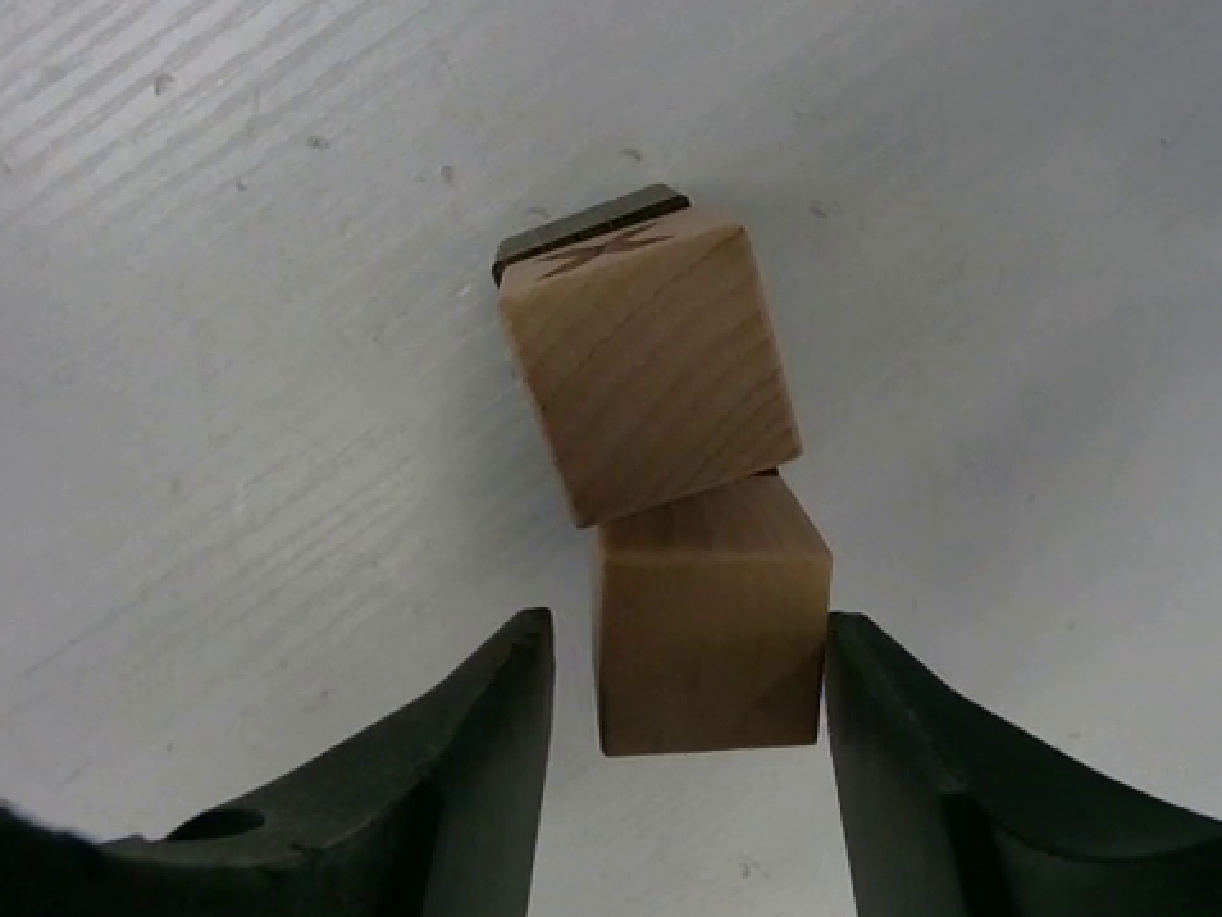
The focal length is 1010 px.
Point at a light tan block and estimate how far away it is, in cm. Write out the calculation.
Position in the image: (710, 659)
Edge pixels: (598, 616), (826, 616)
Apparent size = 826 − 598 = 228 px
Actual size ≈ 3.0 cm
Depth = focal length × actual size ÷ apparent size = 1010 × 3.0 ÷ 228 = 13.3 cm
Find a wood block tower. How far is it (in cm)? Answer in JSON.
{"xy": [649, 357], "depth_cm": 11.7}
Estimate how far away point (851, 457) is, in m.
0.187
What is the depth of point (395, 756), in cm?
8.7
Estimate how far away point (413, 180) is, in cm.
15.9
